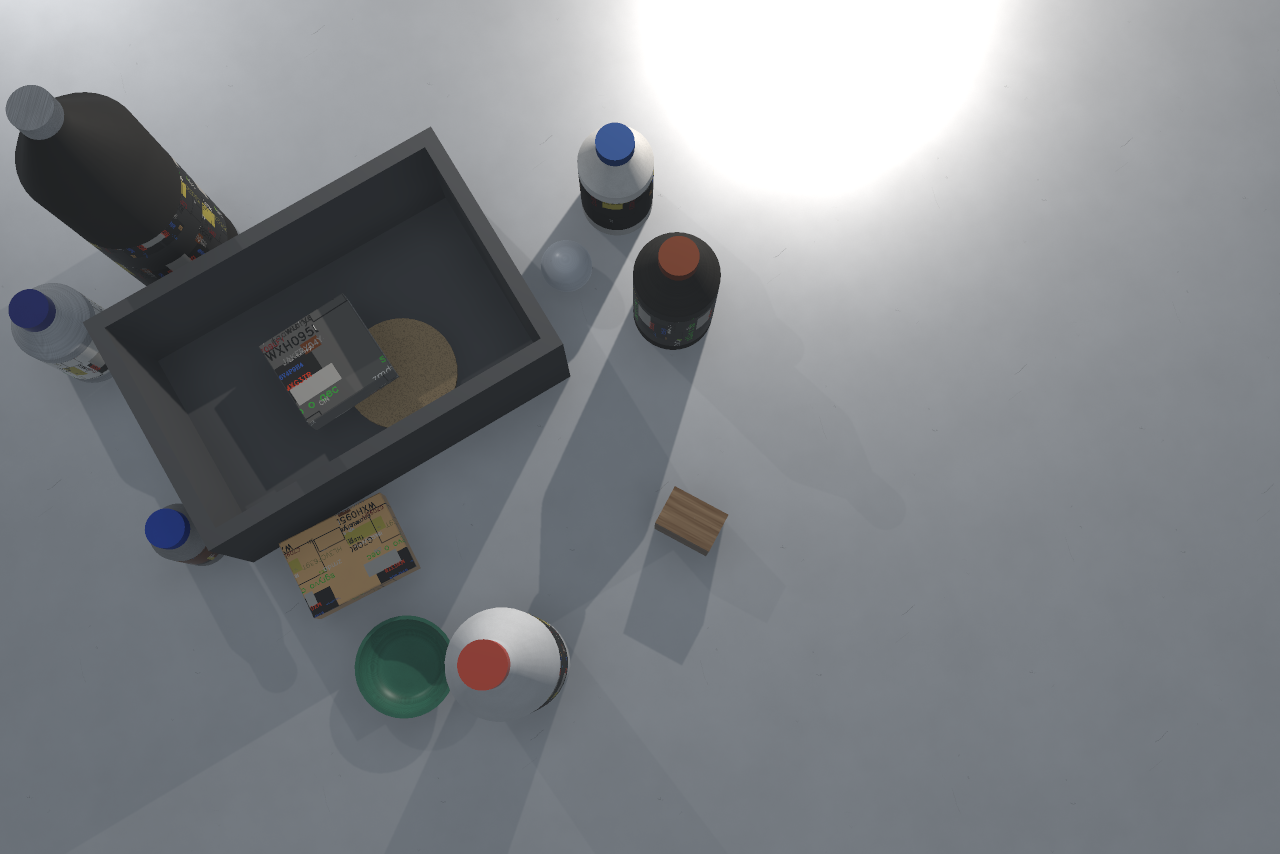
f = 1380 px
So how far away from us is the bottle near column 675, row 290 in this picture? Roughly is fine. Approx. 40 inches.
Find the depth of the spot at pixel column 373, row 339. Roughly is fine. Approx. 44 inches.
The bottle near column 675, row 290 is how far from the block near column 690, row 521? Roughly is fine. Approx. 7 inches.
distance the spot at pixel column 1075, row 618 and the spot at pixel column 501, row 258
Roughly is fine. Approx. 21 inches.
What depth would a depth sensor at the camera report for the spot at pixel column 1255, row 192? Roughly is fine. Approx. 46 inches.
